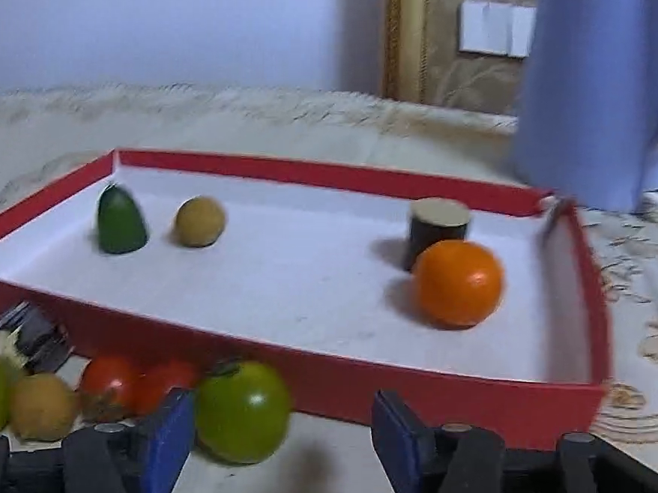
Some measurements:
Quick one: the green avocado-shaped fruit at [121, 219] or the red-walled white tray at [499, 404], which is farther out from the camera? the green avocado-shaped fruit
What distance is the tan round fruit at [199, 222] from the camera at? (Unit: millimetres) 318 mm
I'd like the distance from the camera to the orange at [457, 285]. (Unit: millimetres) 245 mm
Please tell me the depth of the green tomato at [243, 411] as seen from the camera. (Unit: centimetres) 17.7 cm
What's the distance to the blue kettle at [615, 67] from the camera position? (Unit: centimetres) 34.9 cm
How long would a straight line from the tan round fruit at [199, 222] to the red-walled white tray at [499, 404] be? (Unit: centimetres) 20.0 cm
